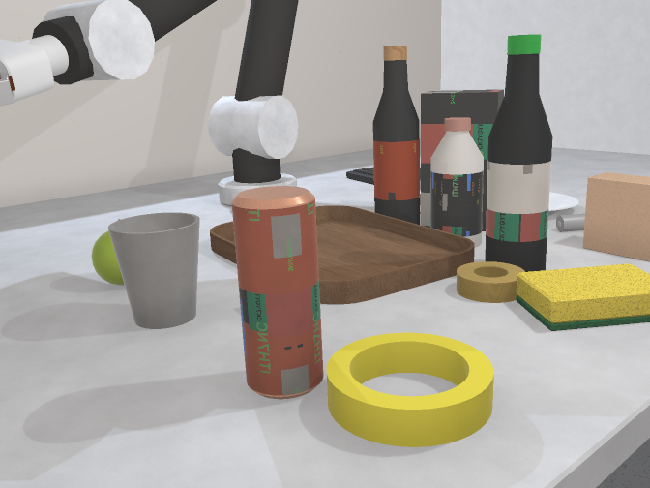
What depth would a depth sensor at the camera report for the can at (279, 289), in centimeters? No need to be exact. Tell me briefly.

39 cm from the camera.

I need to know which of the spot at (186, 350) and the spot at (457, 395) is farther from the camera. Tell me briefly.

That would be the spot at (186, 350).

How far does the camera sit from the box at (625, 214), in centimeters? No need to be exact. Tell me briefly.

That's 67 cm.

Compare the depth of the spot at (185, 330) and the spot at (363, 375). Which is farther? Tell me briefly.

The farther one is the spot at (185, 330).

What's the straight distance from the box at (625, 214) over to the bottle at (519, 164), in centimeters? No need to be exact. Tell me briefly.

Estimated: 16 cm.

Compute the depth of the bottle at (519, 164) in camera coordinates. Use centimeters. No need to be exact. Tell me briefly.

It's roughly 59 cm from the lens.

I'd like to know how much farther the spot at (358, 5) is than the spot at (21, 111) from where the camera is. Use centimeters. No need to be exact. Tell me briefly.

Looks like 44 cm.

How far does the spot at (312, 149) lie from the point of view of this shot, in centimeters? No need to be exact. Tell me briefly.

Somewhere near 150 cm.

